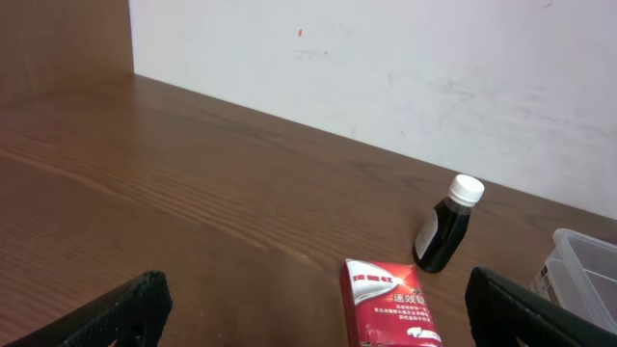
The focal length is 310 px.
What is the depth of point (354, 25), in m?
0.522
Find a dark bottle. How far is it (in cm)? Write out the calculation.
Position in the image: (444, 227)
Opposite edges: (421, 267), (474, 179)
Span in pixels = sqrt((474 - 421)**2 + (267 - 179)**2) = 103 px
Physical span ~ 11.5 cm
Depth = focal length * physical span / span in pixels = 310 * 11.5 / 103 = 34.6 cm
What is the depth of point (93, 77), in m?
0.592
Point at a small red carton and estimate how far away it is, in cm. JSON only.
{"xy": [388, 316], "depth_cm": 24.8}
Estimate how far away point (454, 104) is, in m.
0.534
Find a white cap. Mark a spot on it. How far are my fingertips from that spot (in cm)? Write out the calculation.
Where the fingertips would meet: at (307, 285), depth ~ 9.5 cm
White cap: at (466, 188), depth ~ 30.8 cm
Ahead = object depth - fingertip depth = 30.8 - 9.5 = 21.3 cm
Right of the fingertips ~ 15.4 cm
Down from the fingertips ~ -2.0 cm
Straight-line distance = sqrt(ahead**2 + right**2 + down**2) = sqrt(21.3**2 + 15.4**2 + (-2.0)**2) = 26.4 cm
